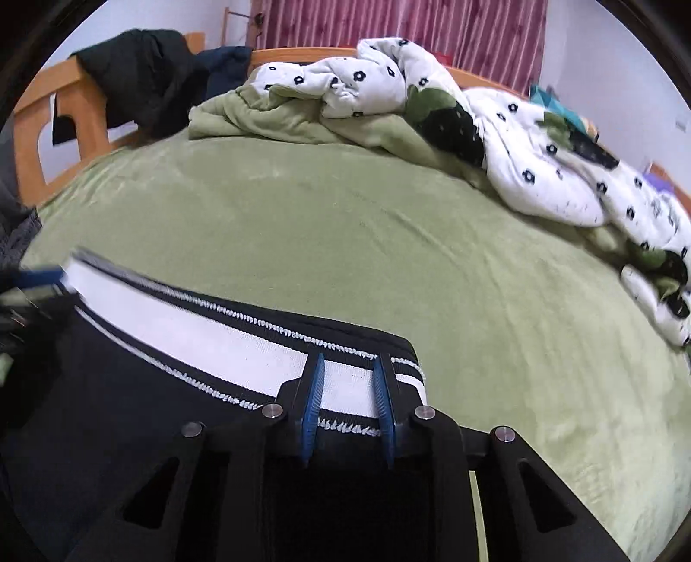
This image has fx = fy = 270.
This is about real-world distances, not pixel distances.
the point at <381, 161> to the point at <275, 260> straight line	0.332 metres
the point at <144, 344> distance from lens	0.125 metres
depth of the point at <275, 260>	0.233 metres
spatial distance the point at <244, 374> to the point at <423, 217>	0.280 metres
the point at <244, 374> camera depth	0.124 metres
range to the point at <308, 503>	0.080 metres
